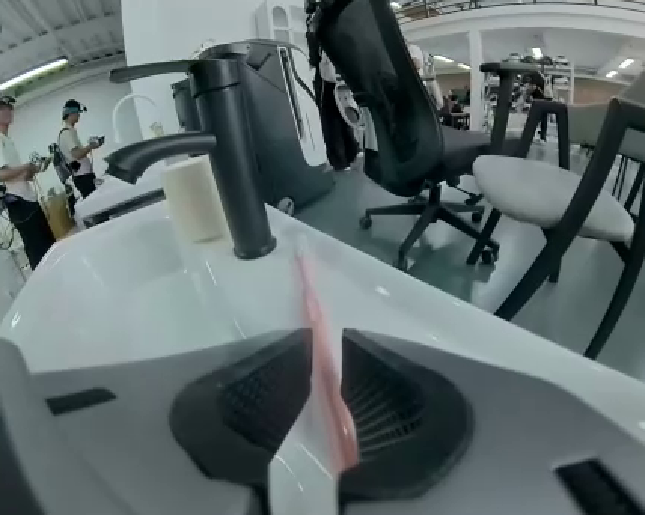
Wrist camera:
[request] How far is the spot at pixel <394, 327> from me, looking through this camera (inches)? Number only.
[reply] 5.6
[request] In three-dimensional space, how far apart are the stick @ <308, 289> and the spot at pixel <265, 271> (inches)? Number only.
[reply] 2.0
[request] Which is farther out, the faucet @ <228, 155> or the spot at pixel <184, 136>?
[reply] faucet @ <228, 155>
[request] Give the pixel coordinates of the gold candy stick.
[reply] no gold candy stick in view
